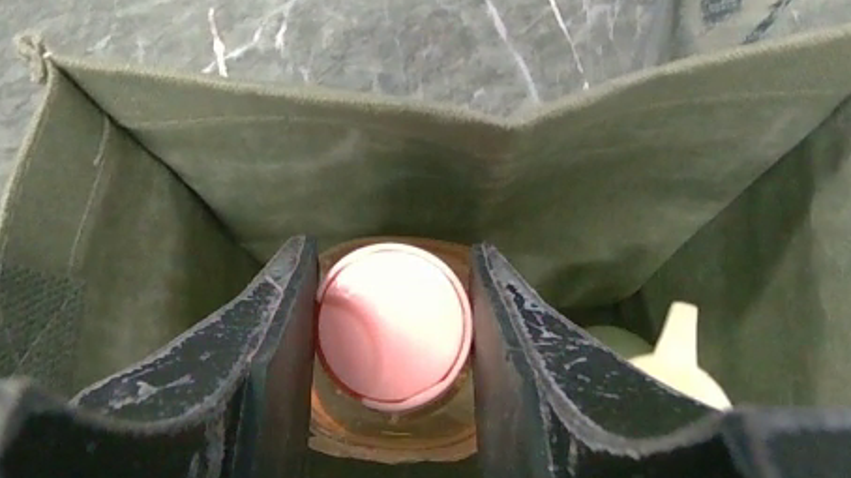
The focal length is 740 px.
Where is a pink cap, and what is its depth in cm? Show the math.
Pixel: (394, 310)
Opposite edges: (394, 244), (394, 411)
Span in the image = 411 - 244 = 167 px
Actual span ≈ 2.9 cm
Depth = focal length * actual span / span in the image = 740 * 2.9 / 167 = 12.9 cm
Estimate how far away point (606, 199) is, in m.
0.258
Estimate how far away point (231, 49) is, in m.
0.490
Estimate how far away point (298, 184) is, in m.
0.216
